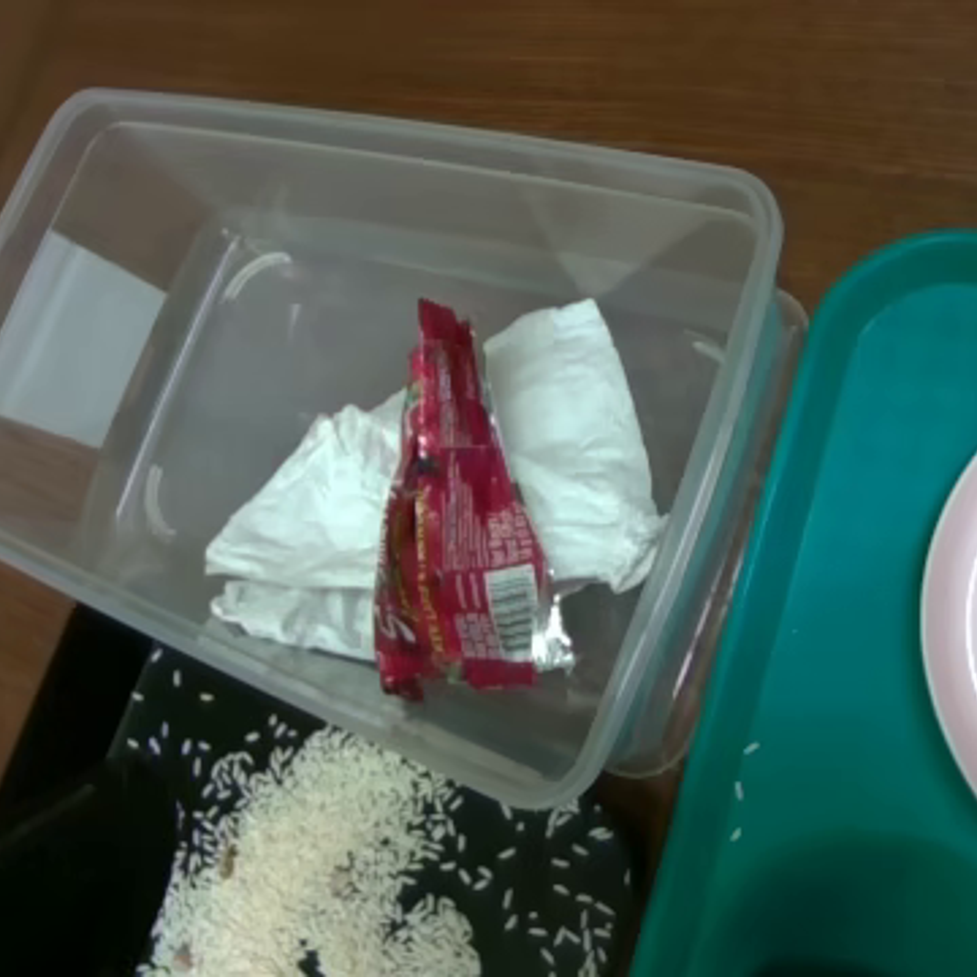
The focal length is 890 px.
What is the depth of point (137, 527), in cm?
41.9
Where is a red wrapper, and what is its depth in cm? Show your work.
Position in the image: (462, 587)
Edge pixels: (462, 324), (462, 679)
Span in the image = 679 - 324 = 355 px
Real span ≈ 12.3 cm
Distance from the camera = focal length × real span / span in the image = 890 × 12.3 / 355 = 30.8 cm
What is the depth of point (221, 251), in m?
0.437
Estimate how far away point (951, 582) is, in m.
0.283
